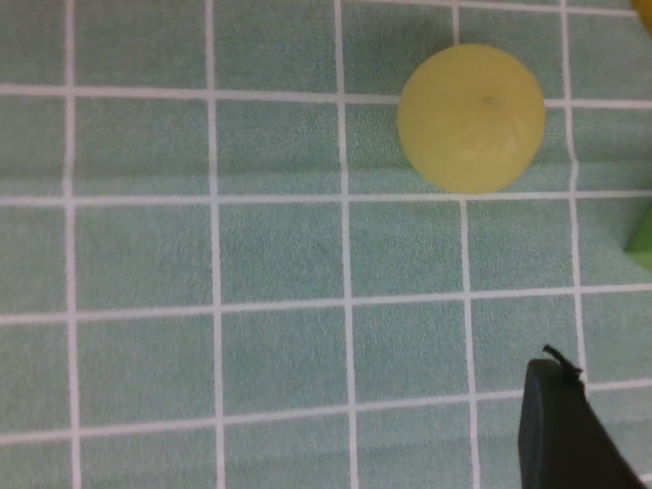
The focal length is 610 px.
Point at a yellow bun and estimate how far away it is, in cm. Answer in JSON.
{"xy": [470, 116], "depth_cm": 21.2}
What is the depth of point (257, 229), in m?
0.227
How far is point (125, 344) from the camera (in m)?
0.216
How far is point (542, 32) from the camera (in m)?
0.258
